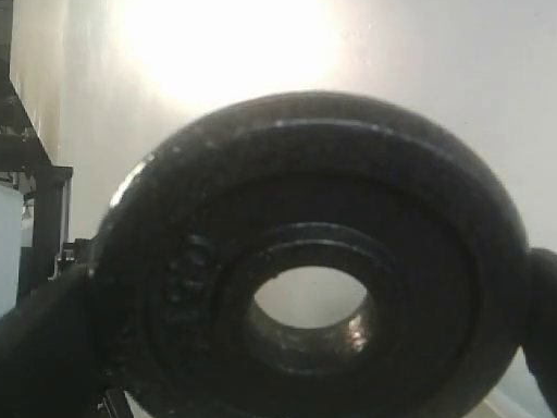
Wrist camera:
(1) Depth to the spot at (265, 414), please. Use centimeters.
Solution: 11 centimeters
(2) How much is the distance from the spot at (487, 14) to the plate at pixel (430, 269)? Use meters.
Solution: 0.14 meters
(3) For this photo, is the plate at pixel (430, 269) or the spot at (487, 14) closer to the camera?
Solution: the plate at pixel (430, 269)
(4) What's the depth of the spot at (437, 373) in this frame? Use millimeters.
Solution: 105 millimeters
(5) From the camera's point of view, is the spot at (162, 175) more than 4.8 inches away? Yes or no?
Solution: no
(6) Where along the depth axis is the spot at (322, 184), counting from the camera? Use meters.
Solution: 0.09 meters
